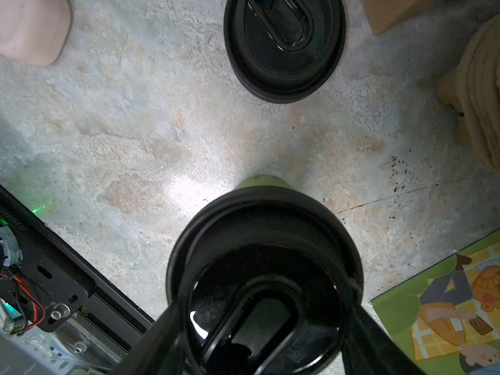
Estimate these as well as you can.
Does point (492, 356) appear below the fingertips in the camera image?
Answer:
Yes.
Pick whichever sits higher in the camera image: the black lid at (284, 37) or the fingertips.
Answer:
The black lid at (284, 37).
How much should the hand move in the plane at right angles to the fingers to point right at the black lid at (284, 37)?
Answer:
Right 17 millimeters / up 107 millimeters.
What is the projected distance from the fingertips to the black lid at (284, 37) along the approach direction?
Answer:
~110 millimeters.
